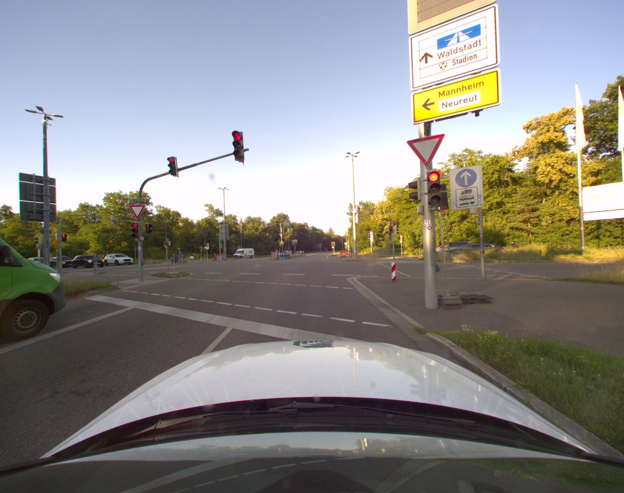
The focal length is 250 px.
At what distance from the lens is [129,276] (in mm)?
16986

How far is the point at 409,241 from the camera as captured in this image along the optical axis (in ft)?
147

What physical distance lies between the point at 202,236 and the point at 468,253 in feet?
203

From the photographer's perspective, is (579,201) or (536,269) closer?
(536,269)

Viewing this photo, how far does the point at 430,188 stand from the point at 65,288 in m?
8.20

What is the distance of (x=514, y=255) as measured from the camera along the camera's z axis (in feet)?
53.9

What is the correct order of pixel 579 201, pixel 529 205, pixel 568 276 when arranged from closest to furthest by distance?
1. pixel 568 276
2. pixel 579 201
3. pixel 529 205

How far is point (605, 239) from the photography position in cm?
2950

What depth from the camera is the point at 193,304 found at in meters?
6.95

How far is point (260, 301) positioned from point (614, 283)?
36.2 feet

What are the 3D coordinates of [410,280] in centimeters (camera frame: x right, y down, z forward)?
(409, 139, 1029)

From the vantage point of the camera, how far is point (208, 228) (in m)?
66.6

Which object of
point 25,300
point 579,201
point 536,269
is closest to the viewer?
point 25,300

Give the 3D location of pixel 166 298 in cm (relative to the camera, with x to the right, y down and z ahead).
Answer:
(-469, 165, 793)

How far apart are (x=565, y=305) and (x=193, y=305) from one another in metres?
8.86

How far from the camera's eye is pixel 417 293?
761cm

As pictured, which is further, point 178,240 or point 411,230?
point 178,240

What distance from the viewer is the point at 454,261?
17.8 m

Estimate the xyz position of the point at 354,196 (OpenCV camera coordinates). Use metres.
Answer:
(5.75, -6.82, 34.16)

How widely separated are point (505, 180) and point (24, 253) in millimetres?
53080

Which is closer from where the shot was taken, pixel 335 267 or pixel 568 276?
pixel 568 276

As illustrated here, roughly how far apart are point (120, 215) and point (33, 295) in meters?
81.3

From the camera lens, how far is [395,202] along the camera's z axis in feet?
185
